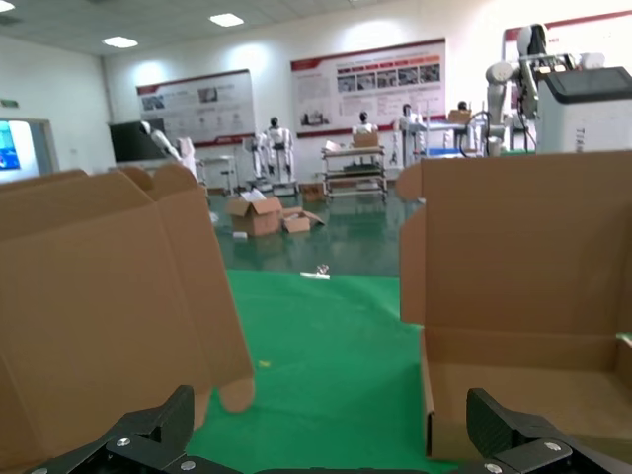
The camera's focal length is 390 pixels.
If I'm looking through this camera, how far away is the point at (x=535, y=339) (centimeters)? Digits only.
46.6
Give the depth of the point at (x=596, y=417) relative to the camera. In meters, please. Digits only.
0.388
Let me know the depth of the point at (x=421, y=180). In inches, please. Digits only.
18.1
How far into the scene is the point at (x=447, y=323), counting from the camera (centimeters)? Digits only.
48.9
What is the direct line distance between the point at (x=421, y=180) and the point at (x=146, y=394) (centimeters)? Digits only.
37.0
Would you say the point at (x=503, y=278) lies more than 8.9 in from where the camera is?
Yes
